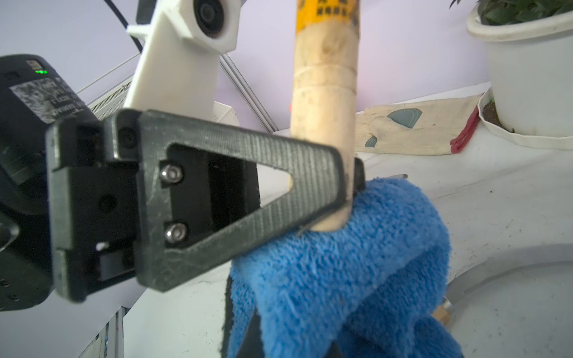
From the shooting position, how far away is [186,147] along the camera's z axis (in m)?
0.079

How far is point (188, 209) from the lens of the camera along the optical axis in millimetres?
81

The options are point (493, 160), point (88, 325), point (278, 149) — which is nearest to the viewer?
point (278, 149)

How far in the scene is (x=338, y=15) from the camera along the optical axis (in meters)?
0.063

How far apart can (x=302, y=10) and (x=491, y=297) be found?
0.262 m

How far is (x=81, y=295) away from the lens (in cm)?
7.3

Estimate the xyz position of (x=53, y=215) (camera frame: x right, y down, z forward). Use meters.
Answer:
(-0.082, 0.012, 0.073)

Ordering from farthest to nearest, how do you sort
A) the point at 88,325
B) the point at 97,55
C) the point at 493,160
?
the point at 88,325, the point at 97,55, the point at 493,160

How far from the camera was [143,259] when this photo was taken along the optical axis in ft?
0.267

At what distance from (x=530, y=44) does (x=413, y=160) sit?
0.174 m

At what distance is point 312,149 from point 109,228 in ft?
0.266

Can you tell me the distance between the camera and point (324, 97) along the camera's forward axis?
6.4cm

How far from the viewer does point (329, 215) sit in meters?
0.063

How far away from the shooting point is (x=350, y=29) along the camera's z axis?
64 mm

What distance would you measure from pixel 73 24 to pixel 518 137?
897 mm

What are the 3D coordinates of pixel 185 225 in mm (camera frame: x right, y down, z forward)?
(-39, 17, 80)

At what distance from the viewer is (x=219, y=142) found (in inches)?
2.75

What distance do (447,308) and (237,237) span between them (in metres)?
0.220

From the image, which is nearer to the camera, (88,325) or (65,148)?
(65,148)

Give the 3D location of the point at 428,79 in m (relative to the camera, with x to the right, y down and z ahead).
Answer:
(0.293, -0.191, 0.424)

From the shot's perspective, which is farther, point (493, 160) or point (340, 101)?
point (493, 160)

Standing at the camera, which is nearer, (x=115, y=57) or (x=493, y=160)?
(x=493, y=160)

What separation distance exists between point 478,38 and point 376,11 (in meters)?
0.246
